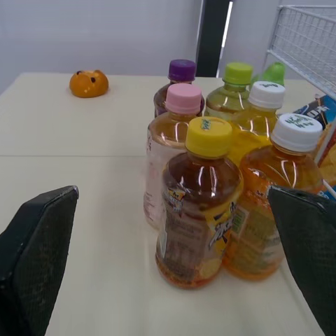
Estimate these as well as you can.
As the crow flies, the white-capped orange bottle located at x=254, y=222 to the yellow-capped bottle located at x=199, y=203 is 5.6 cm.
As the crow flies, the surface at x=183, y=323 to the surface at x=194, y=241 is 8.2 cm.
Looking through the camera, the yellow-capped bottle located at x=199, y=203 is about 19.7 cm away.
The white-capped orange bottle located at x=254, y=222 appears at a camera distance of 22.2 cm.
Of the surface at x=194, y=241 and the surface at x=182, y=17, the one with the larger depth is the surface at x=182, y=17.
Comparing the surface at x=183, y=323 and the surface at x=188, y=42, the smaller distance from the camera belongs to the surface at x=183, y=323.
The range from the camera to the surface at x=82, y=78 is 58.6 cm.
